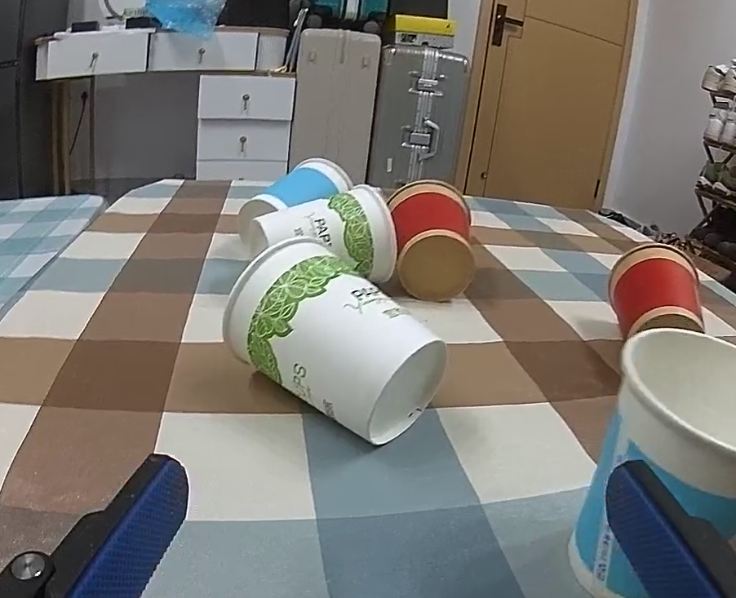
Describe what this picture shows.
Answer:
Several paper cups, most of them lying on their sides, are on a table with a checked cloth in a room with drawers, suitcases and a door behind it.
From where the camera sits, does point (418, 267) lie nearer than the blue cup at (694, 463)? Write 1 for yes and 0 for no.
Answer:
0
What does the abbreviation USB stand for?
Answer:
Universal Serial Bus
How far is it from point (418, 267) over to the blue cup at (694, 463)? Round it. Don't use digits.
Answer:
twenty-five centimetres
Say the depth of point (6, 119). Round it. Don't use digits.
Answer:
one hundred forty-one centimetres
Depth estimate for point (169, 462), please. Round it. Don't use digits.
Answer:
ten centimetres
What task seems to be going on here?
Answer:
The gripper seems to be about to pick up or tidy the paper cups on the table.
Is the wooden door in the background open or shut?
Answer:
The wooden door is shut.
